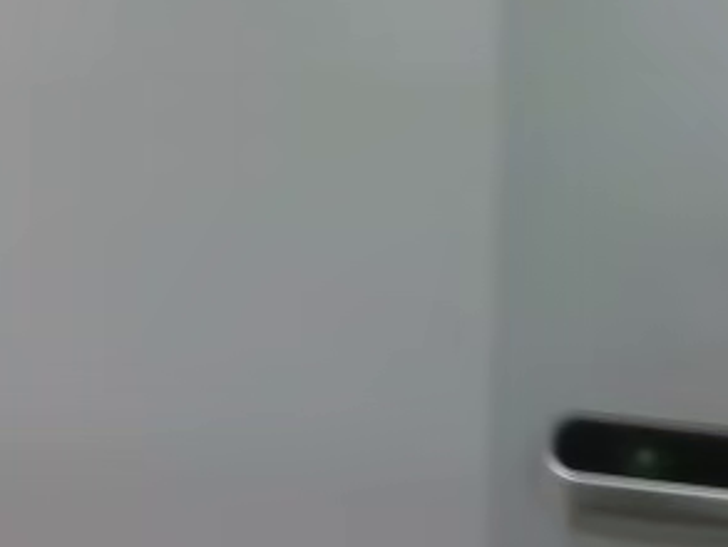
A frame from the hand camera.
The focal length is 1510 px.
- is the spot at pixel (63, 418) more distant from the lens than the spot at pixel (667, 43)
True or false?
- false
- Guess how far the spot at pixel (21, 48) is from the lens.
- 977 millimetres
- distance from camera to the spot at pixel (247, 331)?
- 922 millimetres
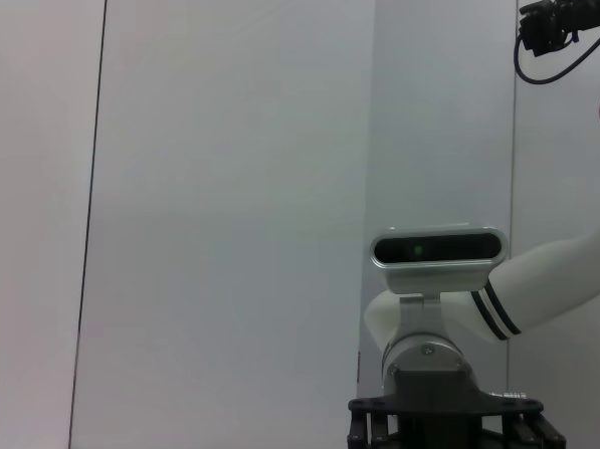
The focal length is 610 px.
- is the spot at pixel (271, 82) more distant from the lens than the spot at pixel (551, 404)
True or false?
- false
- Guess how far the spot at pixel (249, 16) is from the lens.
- 892 millimetres
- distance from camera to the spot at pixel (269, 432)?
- 815 millimetres
